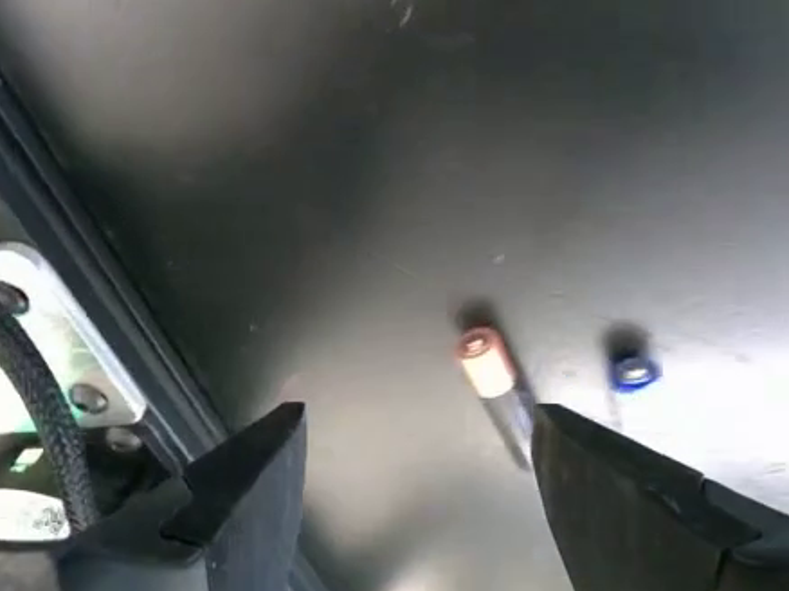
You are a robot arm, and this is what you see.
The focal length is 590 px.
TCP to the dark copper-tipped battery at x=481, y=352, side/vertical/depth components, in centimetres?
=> 1.7 centimetres to the right, 0.5 centimetres up, 2.8 centimetres forward
